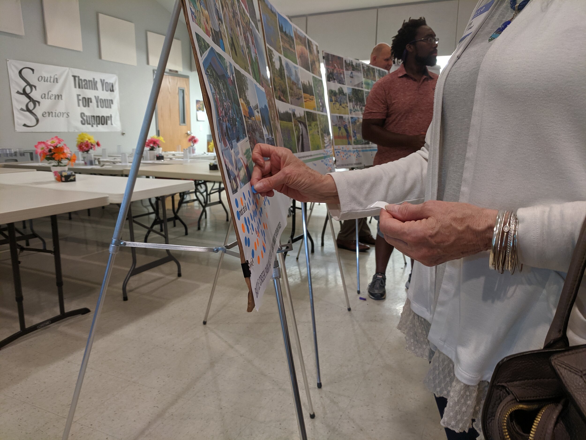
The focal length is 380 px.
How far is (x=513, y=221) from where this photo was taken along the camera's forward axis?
2.00 feet

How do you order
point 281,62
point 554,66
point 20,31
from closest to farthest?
point 554,66 < point 281,62 < point 20,31

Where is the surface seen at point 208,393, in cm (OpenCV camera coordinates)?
(-39, 81, 176)

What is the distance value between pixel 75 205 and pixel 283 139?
4.47ft

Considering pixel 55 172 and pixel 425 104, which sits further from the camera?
pixel 55 172

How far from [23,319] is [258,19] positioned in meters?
2.07

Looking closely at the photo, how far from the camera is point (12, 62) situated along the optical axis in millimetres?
5875

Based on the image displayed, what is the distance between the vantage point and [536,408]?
53 cm

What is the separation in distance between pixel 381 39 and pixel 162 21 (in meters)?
4.94

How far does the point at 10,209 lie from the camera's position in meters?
1.85

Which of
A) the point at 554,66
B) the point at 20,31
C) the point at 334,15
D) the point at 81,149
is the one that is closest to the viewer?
the point at 554,66

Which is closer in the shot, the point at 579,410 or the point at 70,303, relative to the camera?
the point at 579,410

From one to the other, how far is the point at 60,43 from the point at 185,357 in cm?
679

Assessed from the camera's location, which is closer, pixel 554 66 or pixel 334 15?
pixel 554 66

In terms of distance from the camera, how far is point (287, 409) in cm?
167

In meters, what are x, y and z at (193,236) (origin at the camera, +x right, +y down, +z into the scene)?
(-1.13, 0.19, 4.32)

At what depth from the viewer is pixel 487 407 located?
1.85 ft

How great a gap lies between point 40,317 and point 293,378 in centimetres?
214

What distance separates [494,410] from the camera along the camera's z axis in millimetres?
557

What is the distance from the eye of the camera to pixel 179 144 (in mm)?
9531

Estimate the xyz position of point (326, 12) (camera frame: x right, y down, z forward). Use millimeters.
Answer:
(728, -4492, 8180)

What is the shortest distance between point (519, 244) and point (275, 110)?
1034 mm

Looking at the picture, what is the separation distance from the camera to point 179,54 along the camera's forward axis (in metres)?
9.14
